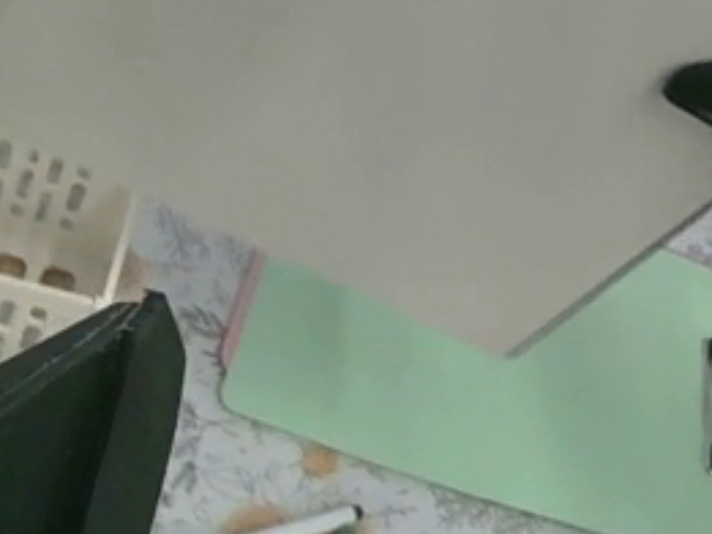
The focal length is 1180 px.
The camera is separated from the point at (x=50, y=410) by 115 millimetres.
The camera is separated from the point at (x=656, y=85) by 362 millimetres.
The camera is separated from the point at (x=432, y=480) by 623 millimetres.
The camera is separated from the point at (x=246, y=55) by 384 millimetres.
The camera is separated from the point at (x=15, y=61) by 408 millimetres.
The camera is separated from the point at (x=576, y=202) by 411 millimetres.
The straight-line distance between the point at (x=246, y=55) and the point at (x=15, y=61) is 81 millimetres.
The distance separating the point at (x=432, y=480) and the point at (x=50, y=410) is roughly 521 millimetres.
